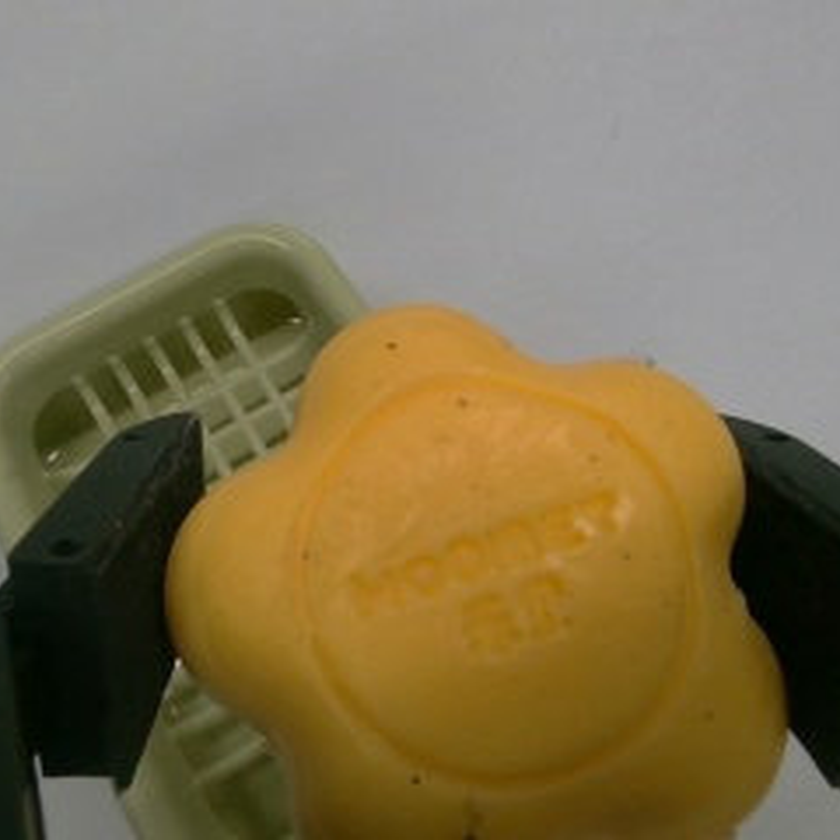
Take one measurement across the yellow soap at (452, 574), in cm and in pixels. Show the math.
Real span ≈ 5.4 cm
Edge pixels: (169, 574), (729, 574)
Span in pixels = 729 - 169 = 560 px
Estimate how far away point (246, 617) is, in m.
0.07
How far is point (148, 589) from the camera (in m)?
0.08
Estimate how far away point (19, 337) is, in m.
0.16
